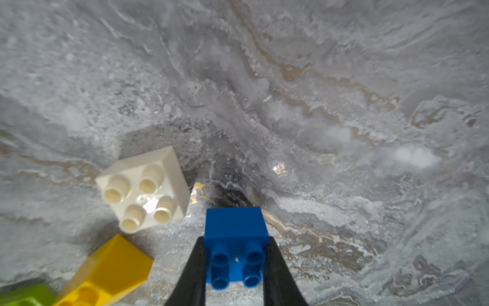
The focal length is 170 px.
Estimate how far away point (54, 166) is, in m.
0.094
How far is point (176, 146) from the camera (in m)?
0.095
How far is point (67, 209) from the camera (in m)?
0.103
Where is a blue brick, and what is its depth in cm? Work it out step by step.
Pixel: (236, 236)
Edges: (206, 249), (266, 247)
Apparent size = sqrt((266 - 206)^2 + (249 - 247)^2) = 60 px
Physical size ≈ 2.9 cm
Depth = focal length * physical size / apparent size = 170 * 2.9 / 60 = 8.2 cm
